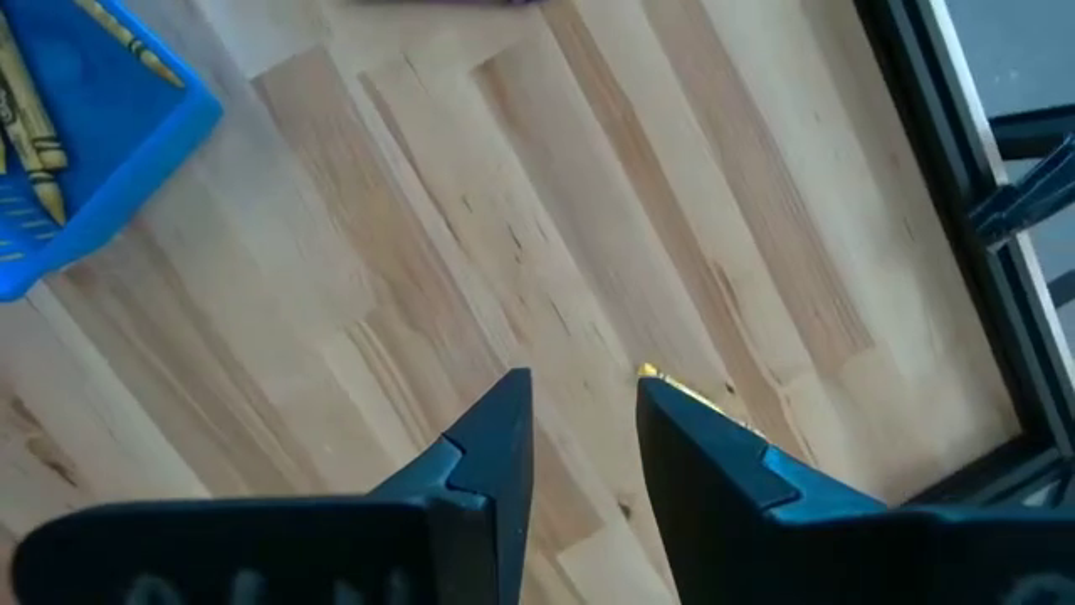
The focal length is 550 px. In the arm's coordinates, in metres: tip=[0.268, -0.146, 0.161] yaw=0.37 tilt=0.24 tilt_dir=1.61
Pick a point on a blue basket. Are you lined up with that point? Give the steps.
Blue basket: at (131, 120)
Spot straight below the gripper: (542, 294)
Offset right in the image ≈ -0.186 m
Offset up in the image ≈ 0.081 m
Image right, in the arm's axes = (cos(yaw), sin(yaw)) = (cos(0.37), sin(0.37)) = (0.932, 0.362)
Image up, in the arm's axes = (-sin(yaw), cos(yaw)) = (-0.362, 0.932)
Move = offset right × image right + offset up × image up = -0.186 × (0.932, 0.362) + 0.081 × (-0.362, 0.932) = (-0.203, 0.008) m
Target = tip + move = (0.268, -0.146) + (-0.203, 0.008) = (0.065, -0.138) m
Distance to move = √((-0.203)² + 0.008²) = 0.203 m
Lined up (within 0.02 m)? 0.203 ≥ 0.02, so no
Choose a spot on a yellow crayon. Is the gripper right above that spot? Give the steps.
Yellow crayon: at (20, 83)
Spot straight below the gripper: (542, 294)
Offset right in the image ≈ -0.222 m
Offset up in the image ≈ 0.094 m
Image right, in the arm's axes = (cos(yaw), sin(yaw)) = (cos(0.37), sin(0.37)) = (0.932, 0.362)
Image up, in the arm's axes = (-sin(yaw), cos(yaw)) = (-0.362, 0.932)
Move = offset right × image right + offset up × image up = -0.222 × (0.932, 0.362) + 0.094 × (-0.362, 0.932) = (-0.241, 0.007) m
Target = tip + move = (0.268, -0.146) + (-0.241, 0.007) = (0.027, -0.139) m
Distance to move = √((-0.241)² + 0.007²) = 0.241 m
Lined up (within 0.02 m)? 0.241 ≥ 0.02, so no
